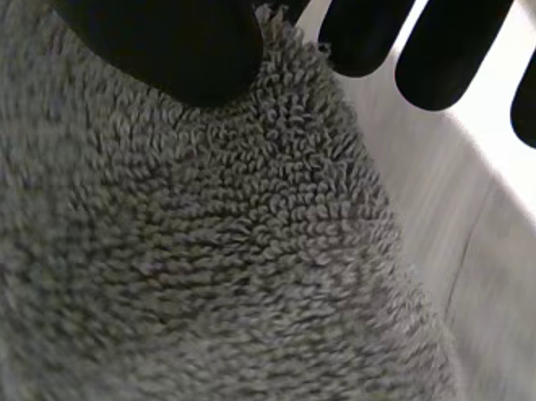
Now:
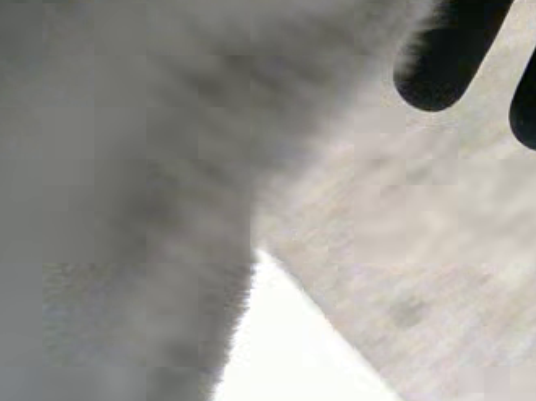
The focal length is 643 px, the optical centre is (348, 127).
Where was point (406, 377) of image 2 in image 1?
out of view
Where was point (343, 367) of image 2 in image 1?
out of view
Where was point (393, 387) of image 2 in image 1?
out of view
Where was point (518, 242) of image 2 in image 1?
out of view
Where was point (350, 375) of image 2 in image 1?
out of view
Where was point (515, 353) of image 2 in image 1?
out of view
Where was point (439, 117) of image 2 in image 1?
out of view
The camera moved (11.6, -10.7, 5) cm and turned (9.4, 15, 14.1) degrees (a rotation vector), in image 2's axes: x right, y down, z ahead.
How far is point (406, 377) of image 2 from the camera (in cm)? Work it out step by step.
Match in image 1: out of view, so can't triangulate
Depth ≈ 57.5 cm
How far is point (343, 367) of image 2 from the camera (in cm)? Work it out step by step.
Match in image 1: out of view, so can't triangulate
Depth ≈ 56.8 cm
